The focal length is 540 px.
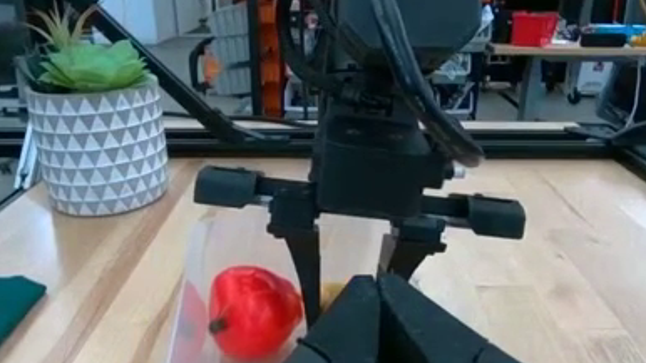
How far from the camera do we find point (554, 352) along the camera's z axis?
14.21 inches

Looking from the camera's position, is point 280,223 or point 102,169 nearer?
point 280,223

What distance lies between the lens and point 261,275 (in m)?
0.36

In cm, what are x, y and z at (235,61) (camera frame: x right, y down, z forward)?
(-45.6, -62.1, 282.6)

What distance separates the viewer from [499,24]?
239.2 centimetres

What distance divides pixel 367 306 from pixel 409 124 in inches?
8.41

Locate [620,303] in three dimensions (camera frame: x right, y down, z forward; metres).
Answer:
(0.229, 0.095, 0.413)

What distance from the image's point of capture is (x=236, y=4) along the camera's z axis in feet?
8.99

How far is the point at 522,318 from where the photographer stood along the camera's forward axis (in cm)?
39.7

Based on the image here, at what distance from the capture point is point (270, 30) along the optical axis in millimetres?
2670

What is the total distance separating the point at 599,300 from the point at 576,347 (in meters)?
0.07

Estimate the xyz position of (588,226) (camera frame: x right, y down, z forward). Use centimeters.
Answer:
(26.6, 4.6, 54.1)

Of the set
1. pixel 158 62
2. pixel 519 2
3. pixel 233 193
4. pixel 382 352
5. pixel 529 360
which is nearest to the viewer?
pixel 382 352

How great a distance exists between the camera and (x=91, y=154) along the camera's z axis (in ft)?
1.75

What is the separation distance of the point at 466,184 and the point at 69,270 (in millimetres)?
434

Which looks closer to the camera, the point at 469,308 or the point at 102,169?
the point at 469,308

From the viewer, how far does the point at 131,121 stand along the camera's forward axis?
54.6 centimetres

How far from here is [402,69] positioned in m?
0.21

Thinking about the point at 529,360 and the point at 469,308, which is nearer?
the point at 529,360

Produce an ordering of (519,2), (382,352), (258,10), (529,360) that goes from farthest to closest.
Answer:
(519,2) > (258,10) > (529,360) > (382,352)

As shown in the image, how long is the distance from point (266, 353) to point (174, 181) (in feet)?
1.17

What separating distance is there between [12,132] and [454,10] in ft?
2.39

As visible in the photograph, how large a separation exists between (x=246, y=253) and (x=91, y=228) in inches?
6.71
